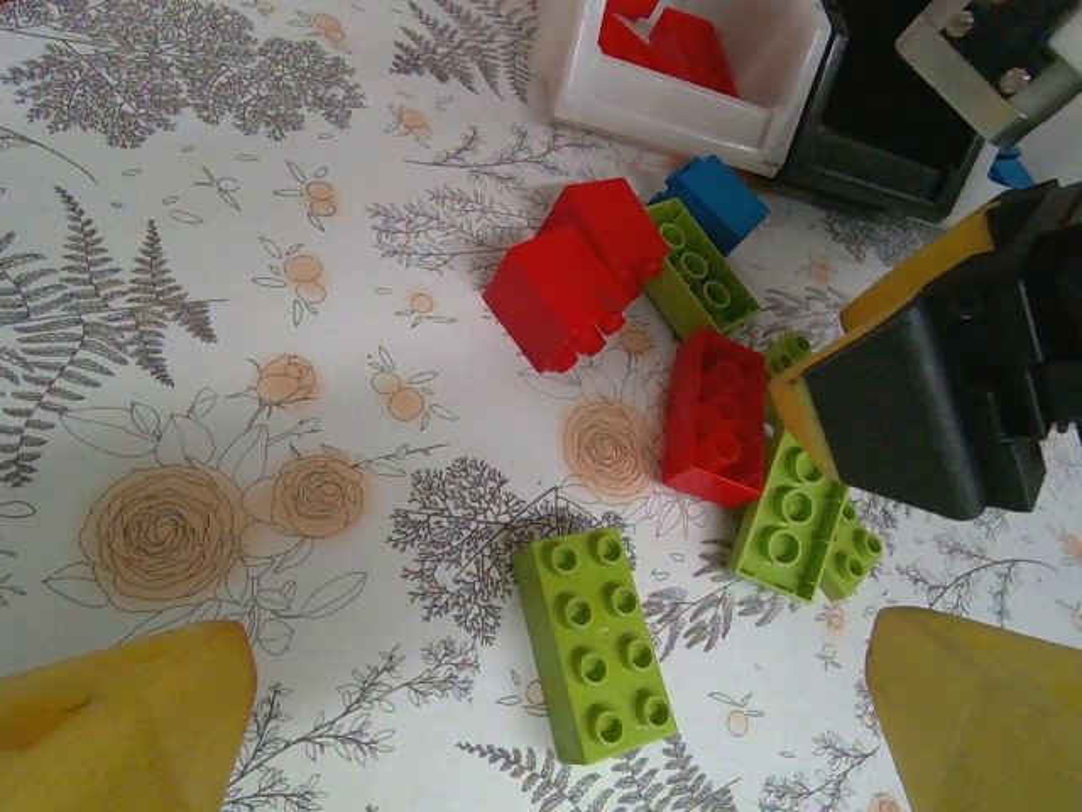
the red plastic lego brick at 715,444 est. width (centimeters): 3.7
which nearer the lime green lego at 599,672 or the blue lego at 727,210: lime green lego
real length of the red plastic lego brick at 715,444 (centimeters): 6.7
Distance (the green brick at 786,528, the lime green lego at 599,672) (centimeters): 9.8
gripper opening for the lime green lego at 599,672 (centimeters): 3.6
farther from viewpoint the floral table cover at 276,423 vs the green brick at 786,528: green brick
